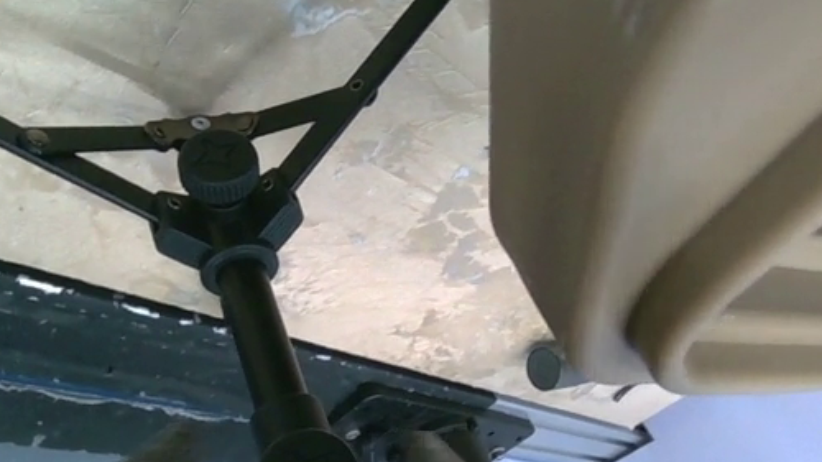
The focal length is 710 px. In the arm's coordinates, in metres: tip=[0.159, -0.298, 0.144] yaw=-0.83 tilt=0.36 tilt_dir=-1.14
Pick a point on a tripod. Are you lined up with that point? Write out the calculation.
Tripod: at (221, 224)
Where the gripper would land: (303, 437)
Gap right in the image: about -0.001 m
Gap up in the image: about -0.009 m (as if seen from straight overhead; perspective puts the point's pixel above the landing spot)
Image right, in the arm's axes = (cos(yaw), sin(yaw)) = (cos(-0.83), sin(-0.83)) = (0.675, -0.738)
Image up, in the arm's axes = (-sin(yaw), cos(yaw)) = (0.738, 0.675)
Move = gap right * image right + gap up * image up = -0.001 * (0.675, -0.738) + (-0.009) * (0.738, 0.675) = (-0.007, -0.005) m
Target = tip + move = (0.159, -0.298) + (-0.007, -0.005) = (0.152, -0.303) m
Length of the move = sqrt((-0.007)^2 + (-0.005)^2) = 0.009 m
Lined up (within 0.02 m)? 0.009 < 0.02, so yes
